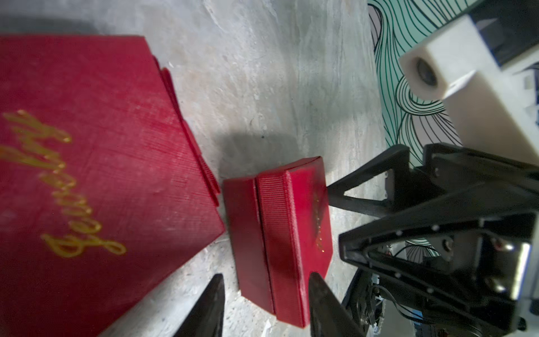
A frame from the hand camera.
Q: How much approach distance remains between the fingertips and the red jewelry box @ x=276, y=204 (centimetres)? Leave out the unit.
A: 2.5
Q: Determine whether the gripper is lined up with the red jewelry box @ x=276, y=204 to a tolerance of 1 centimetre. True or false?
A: False.
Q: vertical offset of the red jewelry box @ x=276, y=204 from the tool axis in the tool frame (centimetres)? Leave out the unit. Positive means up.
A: 2.4
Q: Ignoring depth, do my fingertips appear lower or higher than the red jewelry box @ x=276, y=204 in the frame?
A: Lower.
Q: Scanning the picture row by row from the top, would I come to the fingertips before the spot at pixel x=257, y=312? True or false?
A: True.
